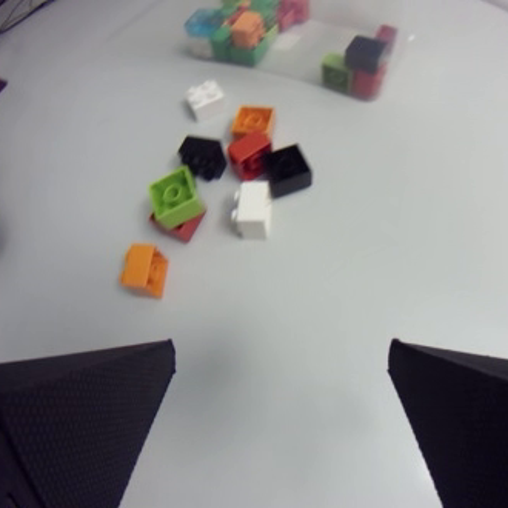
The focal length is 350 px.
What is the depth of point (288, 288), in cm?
25.0
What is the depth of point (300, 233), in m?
0.266
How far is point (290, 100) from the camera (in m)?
0.321
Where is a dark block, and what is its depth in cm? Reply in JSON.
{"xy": [288, 170], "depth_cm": 26.2}
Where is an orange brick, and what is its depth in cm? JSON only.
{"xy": [143, 270], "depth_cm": 22.8}
